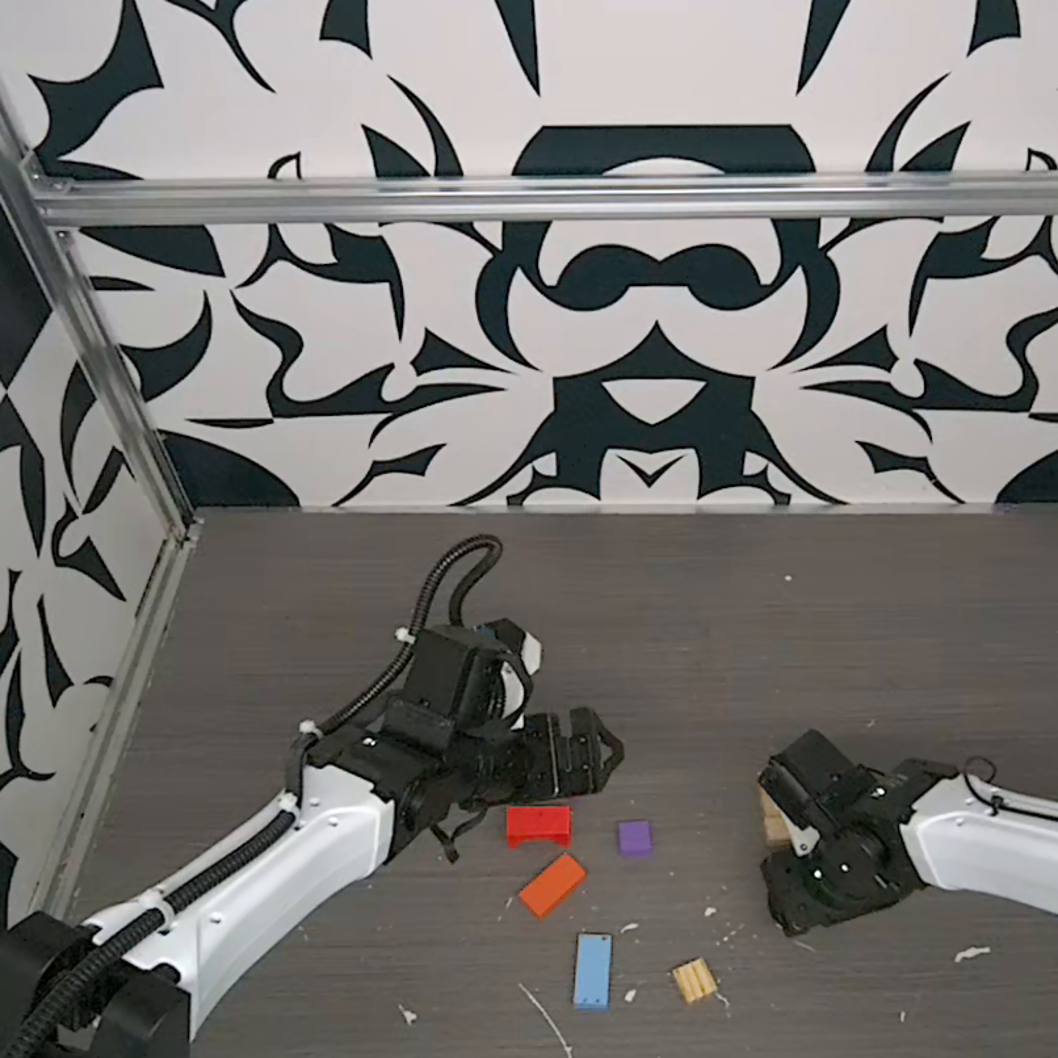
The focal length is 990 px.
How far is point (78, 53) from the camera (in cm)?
87.0
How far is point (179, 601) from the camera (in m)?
1.198
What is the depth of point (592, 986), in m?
0.857
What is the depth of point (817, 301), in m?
1.058
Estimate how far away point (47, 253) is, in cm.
97.9
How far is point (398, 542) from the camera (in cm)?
123.8
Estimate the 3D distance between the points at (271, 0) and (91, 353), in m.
0.429
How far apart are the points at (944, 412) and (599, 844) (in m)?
0.657
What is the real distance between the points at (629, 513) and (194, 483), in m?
0.551
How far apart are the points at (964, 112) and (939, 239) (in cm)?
13.1
